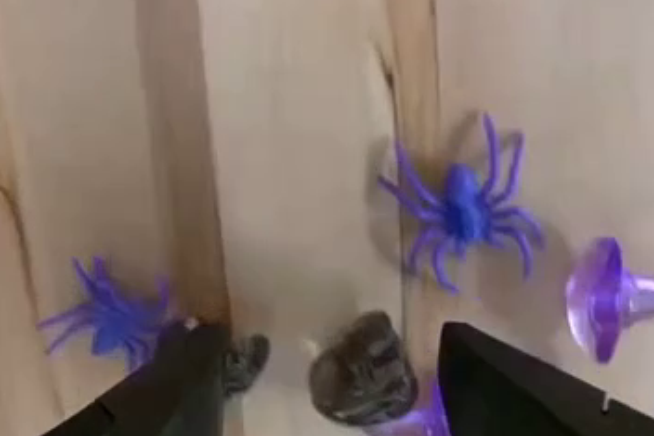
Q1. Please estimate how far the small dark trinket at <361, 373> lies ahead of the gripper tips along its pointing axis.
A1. around 1.2 cm

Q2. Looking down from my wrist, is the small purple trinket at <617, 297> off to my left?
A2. no

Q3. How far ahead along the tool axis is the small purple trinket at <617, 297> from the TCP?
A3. around 0.6 cm

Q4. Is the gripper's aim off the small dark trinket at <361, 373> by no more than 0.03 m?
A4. yes

